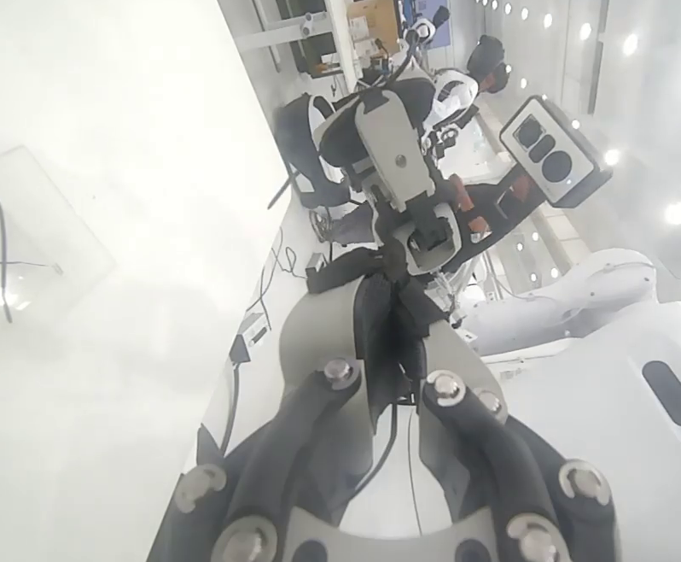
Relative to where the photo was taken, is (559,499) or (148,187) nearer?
(559,499)

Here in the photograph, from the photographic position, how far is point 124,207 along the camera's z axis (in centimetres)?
39.5

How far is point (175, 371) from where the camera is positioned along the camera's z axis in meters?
0.417

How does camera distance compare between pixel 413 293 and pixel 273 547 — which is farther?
pixel 413 293

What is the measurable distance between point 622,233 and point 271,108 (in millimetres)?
4929

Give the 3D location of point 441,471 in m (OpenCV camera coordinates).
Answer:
(0.025, 0.046, 0.087)

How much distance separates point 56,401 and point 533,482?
33.5 centimetres

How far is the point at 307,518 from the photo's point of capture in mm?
68

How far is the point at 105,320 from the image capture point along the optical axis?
1.156ft

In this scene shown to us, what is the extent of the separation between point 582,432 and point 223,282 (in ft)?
1.481

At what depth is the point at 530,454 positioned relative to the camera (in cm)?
7.1

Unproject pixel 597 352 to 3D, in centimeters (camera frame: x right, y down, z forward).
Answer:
(28.9, 8.0, 38.0)

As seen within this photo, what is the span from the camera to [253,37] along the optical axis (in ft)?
6.590

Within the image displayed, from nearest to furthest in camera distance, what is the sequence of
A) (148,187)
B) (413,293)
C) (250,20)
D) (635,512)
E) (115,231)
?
(413,293) → (635,512) → (115,231) → (148,187) → (250,20)

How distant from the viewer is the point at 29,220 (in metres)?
0.313

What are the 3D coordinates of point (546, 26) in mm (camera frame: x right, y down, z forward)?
(3229, -3940, 5515)

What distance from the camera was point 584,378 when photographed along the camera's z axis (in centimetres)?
36.8

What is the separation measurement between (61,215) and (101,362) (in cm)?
11.8

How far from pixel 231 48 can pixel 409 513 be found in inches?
27.96

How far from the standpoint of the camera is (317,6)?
265.4 centimetres

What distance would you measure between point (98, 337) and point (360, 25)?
90.70 inches

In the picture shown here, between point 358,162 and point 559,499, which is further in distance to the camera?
point 358,162

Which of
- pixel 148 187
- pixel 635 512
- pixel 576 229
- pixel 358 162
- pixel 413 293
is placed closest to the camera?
pixel 413 293
